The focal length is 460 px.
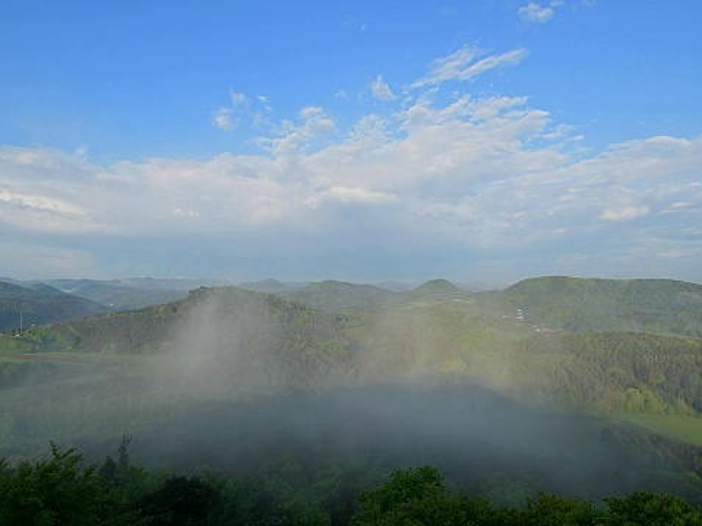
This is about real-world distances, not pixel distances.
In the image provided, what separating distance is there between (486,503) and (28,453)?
7179 cm

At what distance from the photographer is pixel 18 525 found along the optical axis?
17883 millimetres

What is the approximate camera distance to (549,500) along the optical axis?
83.8 feet

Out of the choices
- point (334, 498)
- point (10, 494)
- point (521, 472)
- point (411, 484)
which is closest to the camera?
point (10, 494)

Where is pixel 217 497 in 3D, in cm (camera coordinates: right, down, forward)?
(-1231, 2163, 4206)

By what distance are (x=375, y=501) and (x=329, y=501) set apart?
32.5m

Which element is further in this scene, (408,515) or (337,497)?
(337,497)

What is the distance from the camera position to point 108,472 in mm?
50625

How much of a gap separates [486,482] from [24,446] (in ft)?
242

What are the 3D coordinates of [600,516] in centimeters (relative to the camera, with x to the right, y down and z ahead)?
(1244, 1273, 2334)

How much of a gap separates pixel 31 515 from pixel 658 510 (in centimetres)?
2759

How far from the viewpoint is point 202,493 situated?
1502 inches

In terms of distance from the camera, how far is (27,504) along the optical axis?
17924mm

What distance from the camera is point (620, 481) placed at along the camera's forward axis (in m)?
72.9

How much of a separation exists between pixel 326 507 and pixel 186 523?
91.0ft

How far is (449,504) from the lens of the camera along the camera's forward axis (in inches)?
970

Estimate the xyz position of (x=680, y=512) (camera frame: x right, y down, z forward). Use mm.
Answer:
(14943, 11361, 21278)

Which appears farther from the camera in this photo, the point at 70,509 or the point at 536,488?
the point at 536,488

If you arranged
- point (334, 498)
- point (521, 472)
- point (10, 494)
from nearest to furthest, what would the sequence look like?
1. point (10, 494)
2. point (334, 498)
3. point (521, 472)

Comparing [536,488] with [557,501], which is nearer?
[557,501]

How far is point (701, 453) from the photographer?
7975cm

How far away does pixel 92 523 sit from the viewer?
65.4 feet

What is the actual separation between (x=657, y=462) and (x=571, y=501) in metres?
70.5
